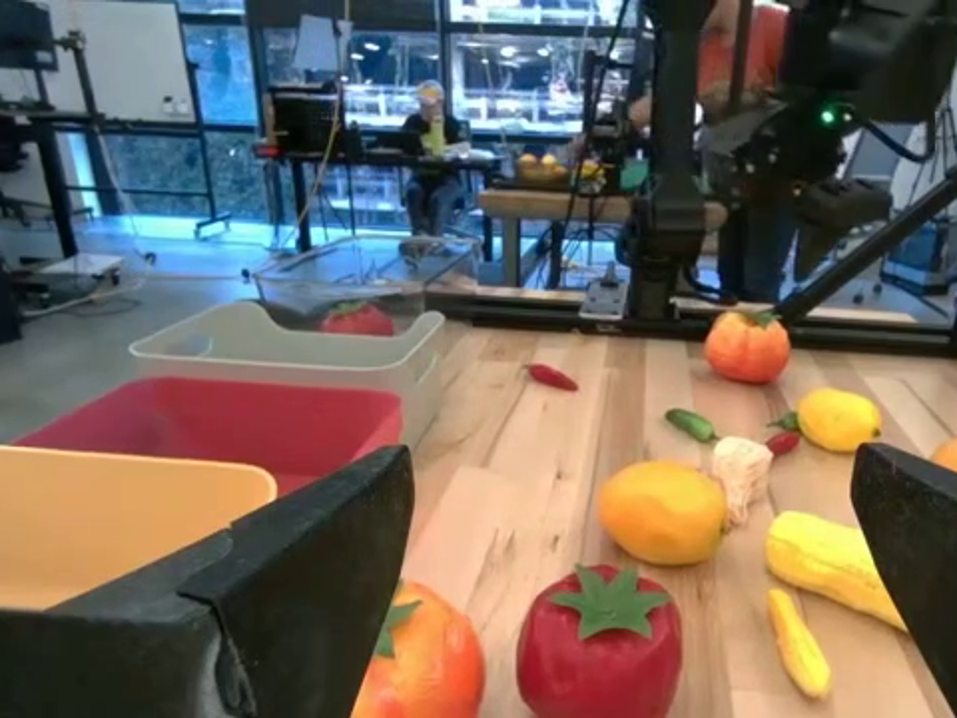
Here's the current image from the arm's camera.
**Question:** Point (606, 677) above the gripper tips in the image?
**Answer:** no

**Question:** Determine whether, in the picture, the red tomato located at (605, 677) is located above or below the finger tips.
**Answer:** below

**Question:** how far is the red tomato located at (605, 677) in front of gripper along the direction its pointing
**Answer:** approx. 8.2 centimeters

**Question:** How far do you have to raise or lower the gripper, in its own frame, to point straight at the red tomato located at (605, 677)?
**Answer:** down 12.8 centimeters

